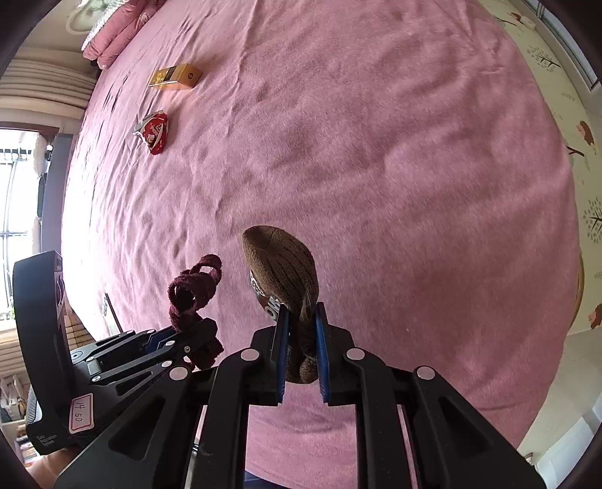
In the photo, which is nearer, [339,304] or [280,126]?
[339,304]

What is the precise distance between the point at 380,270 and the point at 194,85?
1.242 feet

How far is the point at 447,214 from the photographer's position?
0.149m

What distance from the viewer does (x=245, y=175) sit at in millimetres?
225

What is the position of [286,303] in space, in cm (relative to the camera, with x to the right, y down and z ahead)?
(-0.6, 2.5, 11.2)

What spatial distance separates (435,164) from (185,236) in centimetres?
27.9

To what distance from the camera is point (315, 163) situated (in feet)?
0.633

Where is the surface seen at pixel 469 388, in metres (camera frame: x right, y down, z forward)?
(0.151, 0.121, 0.137)

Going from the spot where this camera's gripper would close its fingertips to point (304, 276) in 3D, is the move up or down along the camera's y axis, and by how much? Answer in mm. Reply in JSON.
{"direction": "up", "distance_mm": 25}

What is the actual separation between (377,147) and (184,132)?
0.269 meters

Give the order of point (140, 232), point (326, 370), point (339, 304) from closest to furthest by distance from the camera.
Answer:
1. point (326, 370)
2. point (339, 304)
3. point (140, 232)

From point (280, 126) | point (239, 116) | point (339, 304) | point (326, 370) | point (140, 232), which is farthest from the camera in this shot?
point (140, 232)

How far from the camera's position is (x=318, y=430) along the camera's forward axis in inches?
7.57

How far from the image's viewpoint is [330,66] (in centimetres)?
18.0

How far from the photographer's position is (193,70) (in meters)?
0.248

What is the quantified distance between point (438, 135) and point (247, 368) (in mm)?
207

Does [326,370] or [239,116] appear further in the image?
[239,116]

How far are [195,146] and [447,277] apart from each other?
1.040 ft

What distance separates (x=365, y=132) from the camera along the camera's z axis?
17.3 cm

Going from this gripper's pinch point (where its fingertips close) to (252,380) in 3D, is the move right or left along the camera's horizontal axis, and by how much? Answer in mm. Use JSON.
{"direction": "left", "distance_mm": 18}

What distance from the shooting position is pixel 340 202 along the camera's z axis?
7.22 inches

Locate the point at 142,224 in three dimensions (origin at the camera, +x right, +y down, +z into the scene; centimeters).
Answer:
(-26.2, -4.7, 31.9)

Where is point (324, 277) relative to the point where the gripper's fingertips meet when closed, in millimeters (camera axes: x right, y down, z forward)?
(19, -16, 60)

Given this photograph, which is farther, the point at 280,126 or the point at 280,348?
the point at 280,126

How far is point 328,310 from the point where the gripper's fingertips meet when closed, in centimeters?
6.5

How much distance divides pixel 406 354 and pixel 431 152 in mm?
167

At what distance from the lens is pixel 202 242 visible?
0.249 metres
